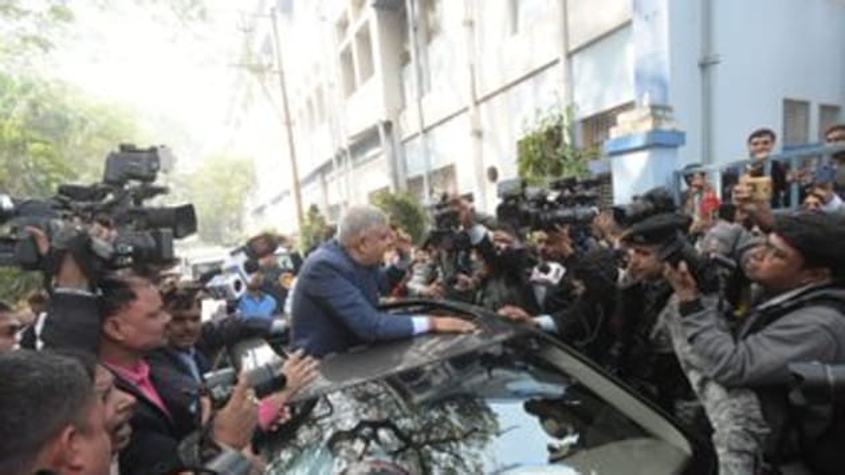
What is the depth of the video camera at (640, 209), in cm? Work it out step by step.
Endpoints: (613, 216), (673, 197)
Real span ≈ 24.8 cm
Span in pixels = √((673 − 613)² + (216 − 197)²) = 63 px
Focal length ≈ 590 px
Depth = focal length × real span ÷ span in pixels = 590 × 24.8 ÷ 63 = 232.3 cm
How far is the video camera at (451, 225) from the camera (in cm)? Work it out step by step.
Endpoints: (449, 196), (449, 249)
Real span ≈ 32.1 cm
Span in pixels = 249 − 196 = 53 px
Depth = focal length × real span ÷ span in pixels = 590 × 32.1 ÷ 53 = 357.3 cm
